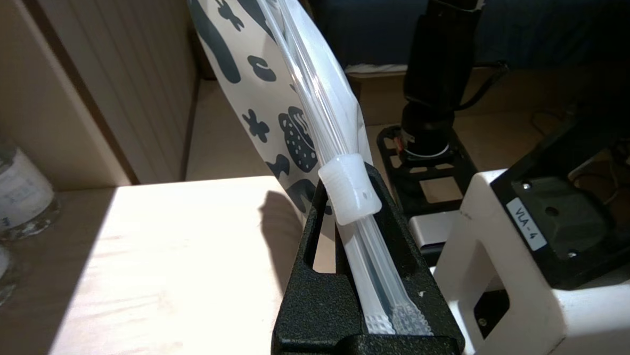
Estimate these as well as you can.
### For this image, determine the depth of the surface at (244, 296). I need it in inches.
~12.0 inches

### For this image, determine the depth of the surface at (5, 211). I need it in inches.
~12.6 inches

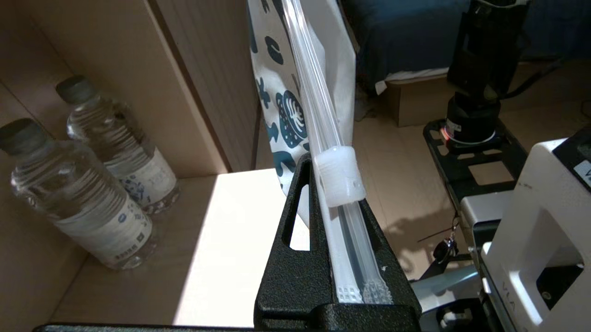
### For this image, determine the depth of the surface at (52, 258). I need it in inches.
~13.1 inches

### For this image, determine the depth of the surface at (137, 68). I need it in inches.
~13.0 inches

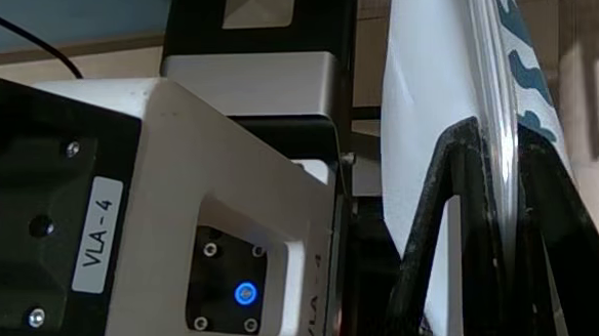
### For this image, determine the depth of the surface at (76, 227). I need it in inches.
~9.6 inches

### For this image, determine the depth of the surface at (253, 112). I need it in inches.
~20.0 inches

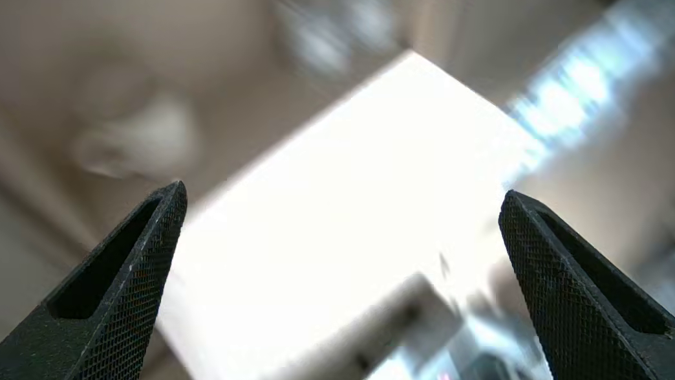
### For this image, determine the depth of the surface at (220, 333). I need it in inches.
~15.0 inches

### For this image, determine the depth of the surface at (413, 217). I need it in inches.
~17.5 inches

